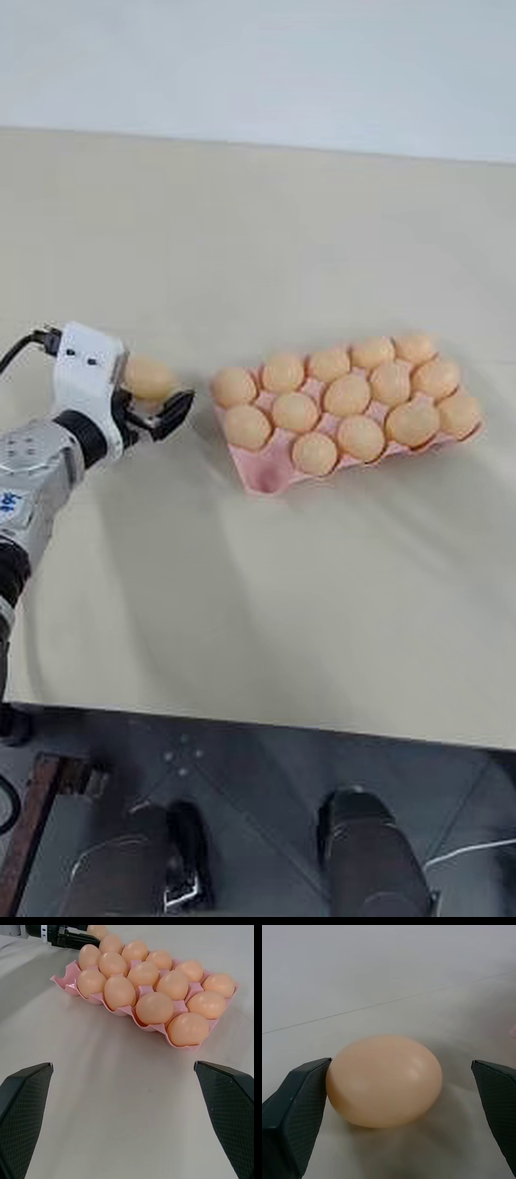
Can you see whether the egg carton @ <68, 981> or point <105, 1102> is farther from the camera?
the egg carton @ <68, 981>
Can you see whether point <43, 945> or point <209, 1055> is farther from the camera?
point <43, 945>
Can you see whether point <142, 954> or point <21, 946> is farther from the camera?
point <21, 946>
